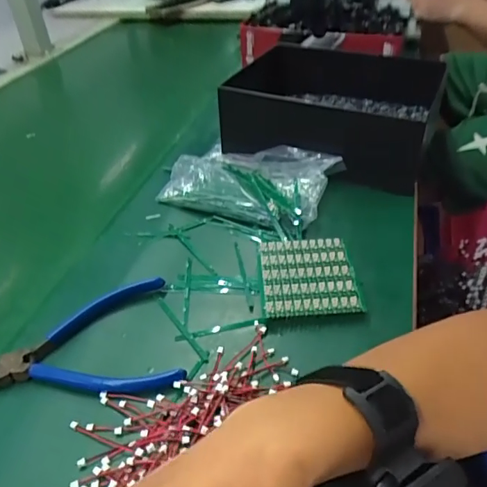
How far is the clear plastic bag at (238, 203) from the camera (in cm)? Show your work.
Edges: (173, 164), (323, 195)
Actual span ≈ 16.4 cm
Span in pixels = √((323 - 173)² + (195 - 164)²) = 153 px
Focal length ≈ 480 px
Distance from the camera = focal length · actual span / span in pixels = 480 · 16.4 / 153 = 51.5 cm
